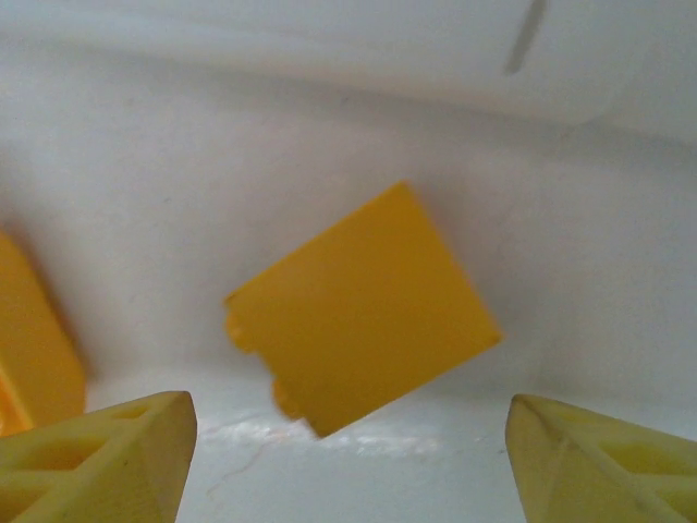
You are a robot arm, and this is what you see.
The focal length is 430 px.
<question>I'm trying to tell which is farther from the camera, pixel <637, 418> or the yellow brick at <365, 306>.</question>
<answer>pixel <637, 418></answer>
<question>distance from pixel <370, 448> to pixel <510, 99>? I need it in centimeters. Just the number.</question>
<answer>9.0</answer>
<question>For this image, determine the depth of pixel <84, 44>. I need it in centimeters. Just the number.</question>
<answer>10.2</answer>
